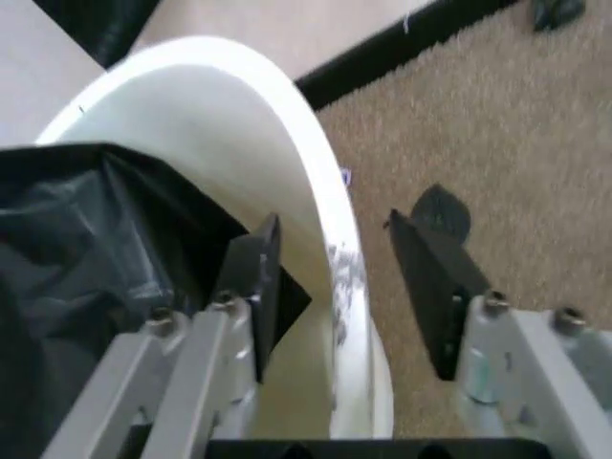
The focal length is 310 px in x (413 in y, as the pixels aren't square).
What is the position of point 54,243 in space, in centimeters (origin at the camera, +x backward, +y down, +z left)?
(-14.9, 0.5, 12.1)

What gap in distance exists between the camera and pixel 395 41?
366 millimetres

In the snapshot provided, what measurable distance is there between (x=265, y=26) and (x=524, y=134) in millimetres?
289

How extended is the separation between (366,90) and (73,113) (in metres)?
0.342

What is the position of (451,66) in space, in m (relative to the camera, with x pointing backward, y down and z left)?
(-0.377, -0.151, -0.182)

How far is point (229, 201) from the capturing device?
0.634 feet

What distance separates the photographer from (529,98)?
33.2 centimetres

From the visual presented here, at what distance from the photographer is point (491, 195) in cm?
32.2

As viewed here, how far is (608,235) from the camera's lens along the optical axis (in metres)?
0.276

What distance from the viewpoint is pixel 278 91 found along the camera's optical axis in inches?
4.57

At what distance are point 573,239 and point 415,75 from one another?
0.716 feet

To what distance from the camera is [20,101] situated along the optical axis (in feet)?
1.192

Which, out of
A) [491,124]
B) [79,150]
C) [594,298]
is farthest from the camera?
[491,124]

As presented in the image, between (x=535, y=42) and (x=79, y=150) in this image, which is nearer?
(x=79, y=150)

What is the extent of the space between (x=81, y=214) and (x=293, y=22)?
26.5 cm

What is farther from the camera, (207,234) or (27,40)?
(27,40)

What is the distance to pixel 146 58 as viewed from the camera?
0.148m

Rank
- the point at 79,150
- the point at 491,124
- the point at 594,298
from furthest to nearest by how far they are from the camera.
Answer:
the point at 491,124 → the point at 594,298 → the point at 79,150

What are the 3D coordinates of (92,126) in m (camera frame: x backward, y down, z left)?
(-0.161, -0.041, 0.111)

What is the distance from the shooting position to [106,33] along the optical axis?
0.288 metres

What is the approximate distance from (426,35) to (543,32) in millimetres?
125

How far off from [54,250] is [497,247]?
353mm

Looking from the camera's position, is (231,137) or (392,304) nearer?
(231,137)
